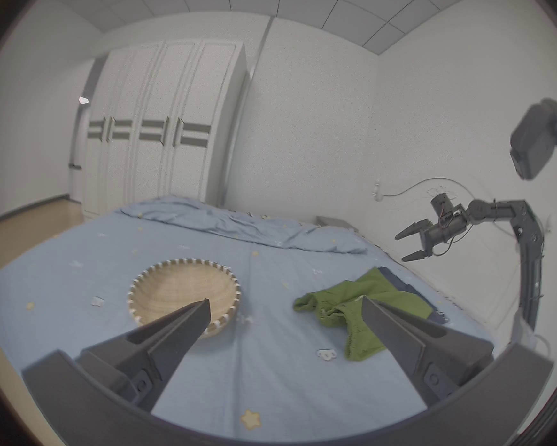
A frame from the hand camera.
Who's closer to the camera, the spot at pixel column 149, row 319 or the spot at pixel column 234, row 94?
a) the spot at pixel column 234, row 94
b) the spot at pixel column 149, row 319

b)

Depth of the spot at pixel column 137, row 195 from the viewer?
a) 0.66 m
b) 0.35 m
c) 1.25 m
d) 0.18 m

c)

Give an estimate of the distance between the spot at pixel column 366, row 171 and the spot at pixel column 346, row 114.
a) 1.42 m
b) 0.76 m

b)

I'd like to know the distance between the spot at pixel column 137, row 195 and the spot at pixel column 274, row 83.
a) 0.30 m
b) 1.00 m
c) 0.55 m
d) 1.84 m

d)

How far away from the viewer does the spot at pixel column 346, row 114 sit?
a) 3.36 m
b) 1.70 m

b)

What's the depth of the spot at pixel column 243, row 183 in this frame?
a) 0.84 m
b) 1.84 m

b)

